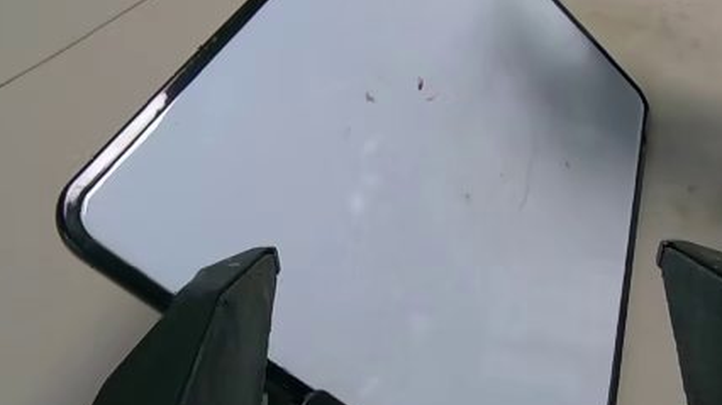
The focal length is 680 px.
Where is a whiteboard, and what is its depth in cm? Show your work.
Position in the image: (409, 124)
Edges: (236, 32), (608, 399)
Size in pixels = sqrt((608 - 236)**2 + (399 - 32)**2) = 523 px
Real size ~ 19.2 cm
Depth = focal length * real size / size in pixels = 680 * 19.2 / 523 = 25.0 cm
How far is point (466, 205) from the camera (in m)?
0.257
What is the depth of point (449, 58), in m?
0.285
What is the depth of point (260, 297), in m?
0.114
